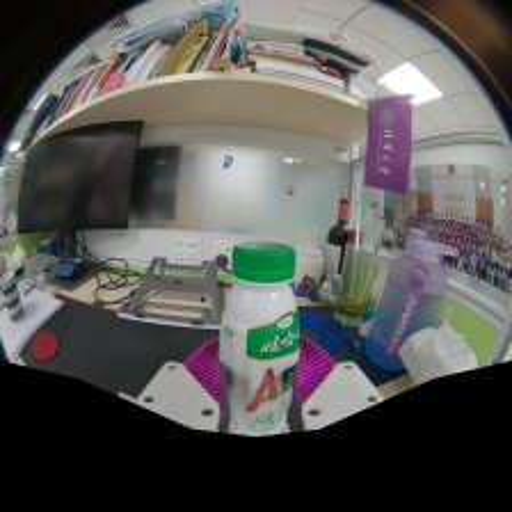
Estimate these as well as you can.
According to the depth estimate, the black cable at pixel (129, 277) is 0.519 metres from the camera.
